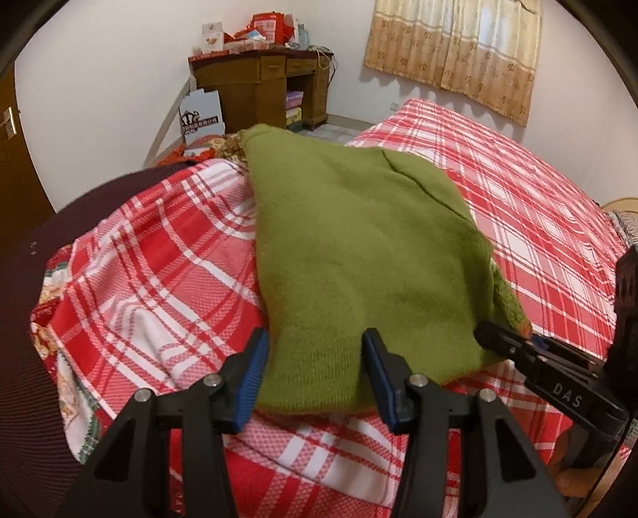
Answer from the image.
### Estimate the real-world distance between point (268, 67) and the brown desk at (259, 87). In inches, please. Leave out the unit.
5.4

### I need to know which of the brown desk at (259, 87) and the green knit sweater at (359, 247) is farther from the camera.
brown desk

### Measure the straight-line distance from the green knit sweater at (359, 247) to point (252, 72). In inches, please. Leave out the unit.
52.5

### Depth to point (296, 373), please. In inches, please. Leave out the unit.
3.6

